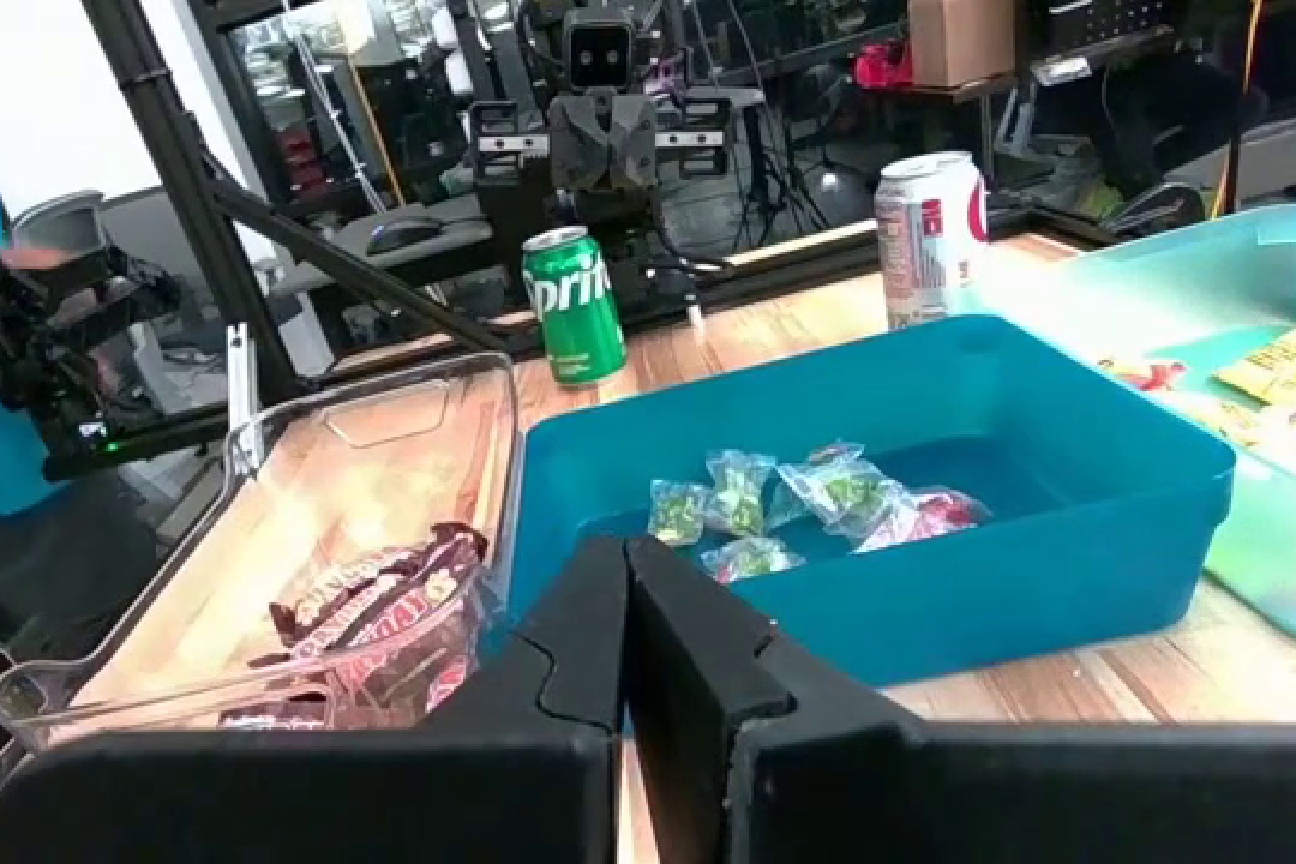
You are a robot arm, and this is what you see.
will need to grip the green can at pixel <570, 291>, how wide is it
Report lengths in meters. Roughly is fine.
~0.06 meters
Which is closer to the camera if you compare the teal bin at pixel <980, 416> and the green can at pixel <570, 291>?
the teal bin
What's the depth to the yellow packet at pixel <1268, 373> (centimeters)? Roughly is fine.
~38 centimeters
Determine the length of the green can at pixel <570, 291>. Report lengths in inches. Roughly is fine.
~5 inches
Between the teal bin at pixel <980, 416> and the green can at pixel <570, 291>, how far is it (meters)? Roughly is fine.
~0.31 meters
